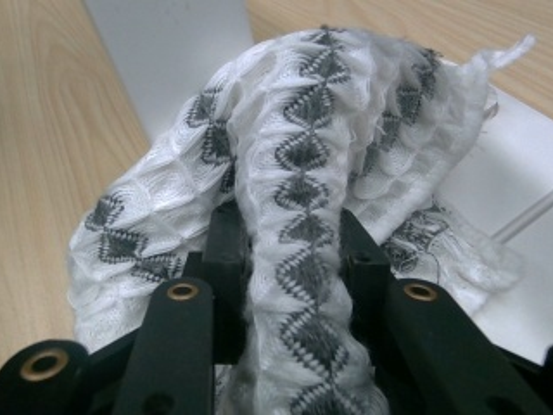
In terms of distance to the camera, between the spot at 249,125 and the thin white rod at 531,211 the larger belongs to the thin white rod at 531,211.
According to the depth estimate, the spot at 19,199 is 163 millimetres from the camera.
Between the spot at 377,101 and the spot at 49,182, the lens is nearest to the spot at 377,101.
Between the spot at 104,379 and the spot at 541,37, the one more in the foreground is the spot at 104,379.
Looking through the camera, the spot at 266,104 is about 78 millimetres away.
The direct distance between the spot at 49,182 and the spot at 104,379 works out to 140 millimetres.
